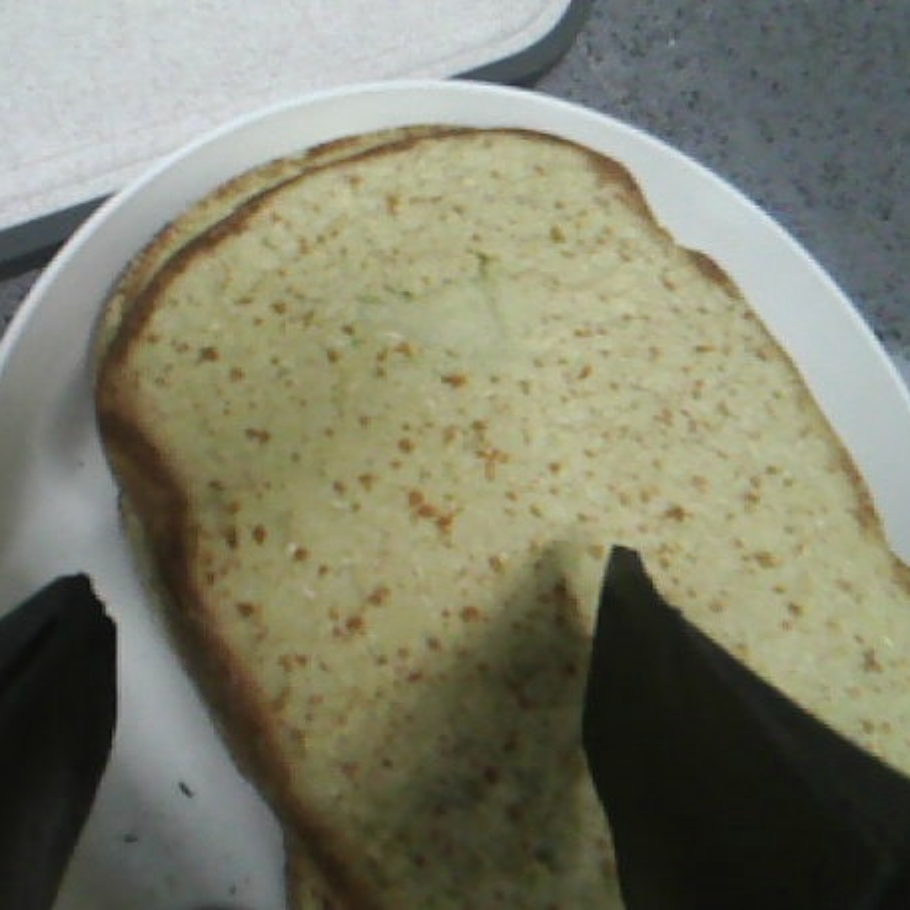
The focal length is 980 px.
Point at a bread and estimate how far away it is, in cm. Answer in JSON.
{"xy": [438, 370], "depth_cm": 14.4}
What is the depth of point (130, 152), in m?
0.176
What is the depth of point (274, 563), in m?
0.131
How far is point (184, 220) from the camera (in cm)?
15.5
